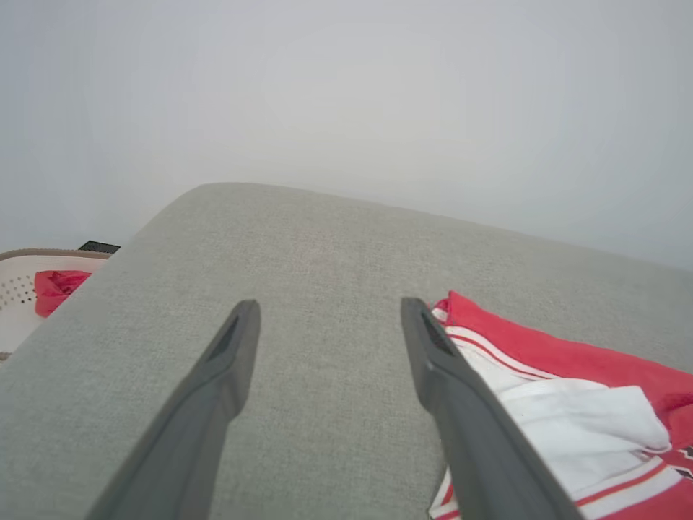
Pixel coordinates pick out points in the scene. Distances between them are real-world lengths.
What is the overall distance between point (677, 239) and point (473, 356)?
73.2 centimetres

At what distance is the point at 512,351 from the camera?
0.284 metres

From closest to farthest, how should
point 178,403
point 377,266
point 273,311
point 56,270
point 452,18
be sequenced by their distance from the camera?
point 178,403 → point 273,311 → point 377,266 → point 452,18 → point 56,270

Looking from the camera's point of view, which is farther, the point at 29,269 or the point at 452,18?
the point at 29,269

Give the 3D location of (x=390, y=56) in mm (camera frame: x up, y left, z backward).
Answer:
(326, -71, -578)

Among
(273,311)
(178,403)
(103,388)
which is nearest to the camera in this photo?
(178,403)

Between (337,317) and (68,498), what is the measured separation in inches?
8.58

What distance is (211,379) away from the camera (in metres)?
0.074

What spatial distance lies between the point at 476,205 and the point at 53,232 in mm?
959

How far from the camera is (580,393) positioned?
22.4cm

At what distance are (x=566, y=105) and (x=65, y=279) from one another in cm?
94.4

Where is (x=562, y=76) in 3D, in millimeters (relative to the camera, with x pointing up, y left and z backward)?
(291, -342, -568)

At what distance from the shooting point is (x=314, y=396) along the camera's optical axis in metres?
0.252

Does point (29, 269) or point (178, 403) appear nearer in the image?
point (178, 403)

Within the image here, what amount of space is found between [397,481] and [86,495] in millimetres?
187

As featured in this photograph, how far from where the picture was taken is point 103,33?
59.7 cm

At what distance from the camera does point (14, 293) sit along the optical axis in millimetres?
660

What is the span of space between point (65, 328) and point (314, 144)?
508 mm

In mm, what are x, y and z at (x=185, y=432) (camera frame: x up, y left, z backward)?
(-32, 30, -63)

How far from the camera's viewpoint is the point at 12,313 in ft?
2.064

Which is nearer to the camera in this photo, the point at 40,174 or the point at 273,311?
the point at 273,311

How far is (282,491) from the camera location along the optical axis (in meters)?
0.206

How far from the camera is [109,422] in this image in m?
0.225
